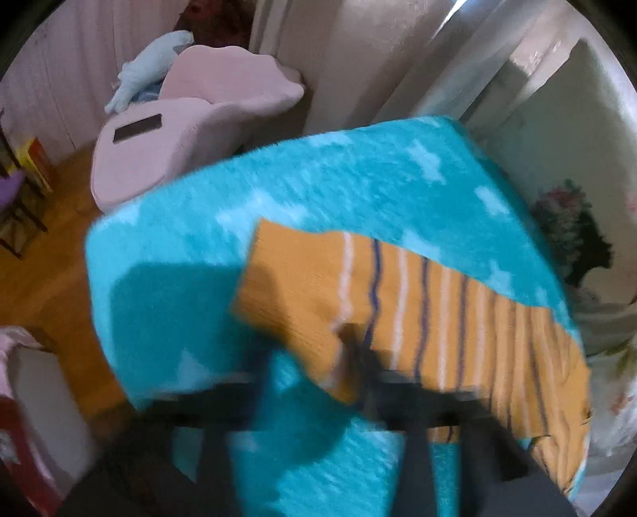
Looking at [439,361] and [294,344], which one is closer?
[294,344]

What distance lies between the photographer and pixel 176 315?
11.7 centimetres

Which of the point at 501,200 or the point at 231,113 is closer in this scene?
the point at 501,200

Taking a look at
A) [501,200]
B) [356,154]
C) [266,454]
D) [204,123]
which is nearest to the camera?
[266,454]

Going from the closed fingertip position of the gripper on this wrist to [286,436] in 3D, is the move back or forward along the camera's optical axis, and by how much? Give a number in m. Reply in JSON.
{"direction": "back", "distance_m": 0.020}

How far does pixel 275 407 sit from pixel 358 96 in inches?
20.77

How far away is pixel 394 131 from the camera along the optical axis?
22.0 centimetres

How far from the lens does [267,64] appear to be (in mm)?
564

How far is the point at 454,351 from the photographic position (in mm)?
150

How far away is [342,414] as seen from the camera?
123 mm

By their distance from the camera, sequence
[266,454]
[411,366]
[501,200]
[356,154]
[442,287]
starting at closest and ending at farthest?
[266,454] → [411,366] → [442,287] → [356,154] → [501,200]

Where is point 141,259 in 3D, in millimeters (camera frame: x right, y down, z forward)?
(-106, -4, 122)

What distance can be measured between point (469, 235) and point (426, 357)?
13.3 centimetres

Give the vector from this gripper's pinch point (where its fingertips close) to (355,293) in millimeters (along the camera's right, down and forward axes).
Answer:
(24, -18, 11)

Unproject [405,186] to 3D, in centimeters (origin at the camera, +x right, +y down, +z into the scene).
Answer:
(7.8, -6.9, 19.5)

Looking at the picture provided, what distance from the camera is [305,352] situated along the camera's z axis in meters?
0.12

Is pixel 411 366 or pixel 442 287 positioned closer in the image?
pixel 411 366

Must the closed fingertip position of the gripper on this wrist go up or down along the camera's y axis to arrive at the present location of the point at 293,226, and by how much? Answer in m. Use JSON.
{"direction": "up", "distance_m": 0.060}

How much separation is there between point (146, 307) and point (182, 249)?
0.04m

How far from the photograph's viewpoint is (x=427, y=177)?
8.26 inches

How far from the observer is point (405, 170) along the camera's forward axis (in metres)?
0.20

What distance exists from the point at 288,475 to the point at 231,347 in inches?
3.28

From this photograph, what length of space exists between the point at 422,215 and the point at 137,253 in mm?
215

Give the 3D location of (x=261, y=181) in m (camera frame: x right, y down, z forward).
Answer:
(-0.037, -0.058, 0.160)

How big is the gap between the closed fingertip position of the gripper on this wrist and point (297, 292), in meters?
0.02

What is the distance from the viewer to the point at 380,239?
0.555 ft

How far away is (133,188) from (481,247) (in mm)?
582
